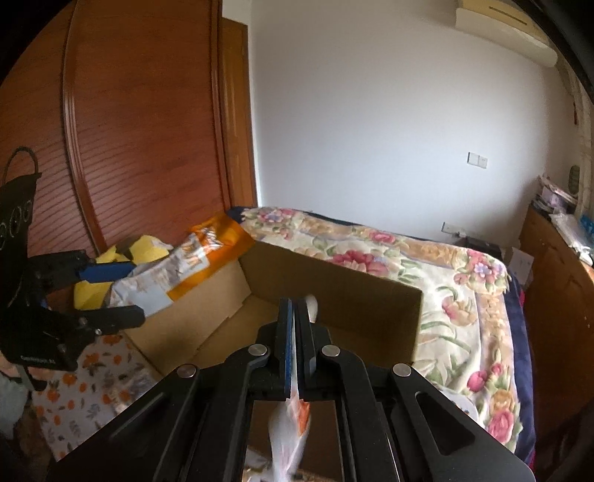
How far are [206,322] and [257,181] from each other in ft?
6.82

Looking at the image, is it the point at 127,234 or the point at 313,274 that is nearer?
the point at 313,274

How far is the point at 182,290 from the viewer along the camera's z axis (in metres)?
0.15

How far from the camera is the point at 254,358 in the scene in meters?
0.07

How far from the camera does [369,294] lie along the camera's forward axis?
0.28 m

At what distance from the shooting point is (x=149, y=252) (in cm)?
57.7

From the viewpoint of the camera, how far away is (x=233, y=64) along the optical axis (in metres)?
1.42

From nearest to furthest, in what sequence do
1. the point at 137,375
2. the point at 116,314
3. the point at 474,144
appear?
the point at 116,314, the point at 137,375, the point at 474,144

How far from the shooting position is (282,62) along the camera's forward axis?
4.880 ft

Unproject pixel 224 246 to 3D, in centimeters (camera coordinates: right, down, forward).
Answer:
(-4.8, 0.1, 16.0)

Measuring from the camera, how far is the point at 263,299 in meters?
0.41

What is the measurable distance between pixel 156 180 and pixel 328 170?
1435mm

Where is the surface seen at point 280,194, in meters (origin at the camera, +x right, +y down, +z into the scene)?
(-0.104, -0.502, 2.212)

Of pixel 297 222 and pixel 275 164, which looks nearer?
pixel 297 222

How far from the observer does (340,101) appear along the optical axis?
1492mm

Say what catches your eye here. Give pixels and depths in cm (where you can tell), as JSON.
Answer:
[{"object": "floral bedspread", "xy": [446, 274], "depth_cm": 81.8}, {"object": "white chicken-foot snack packet", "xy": [291, 426]}, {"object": "pouch", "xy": [186, 267], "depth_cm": 14.8}, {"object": "open cardboard box", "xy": [353, 293], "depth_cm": 29.8}]

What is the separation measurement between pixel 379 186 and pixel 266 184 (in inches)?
43.37

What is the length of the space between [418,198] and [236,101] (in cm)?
170.5
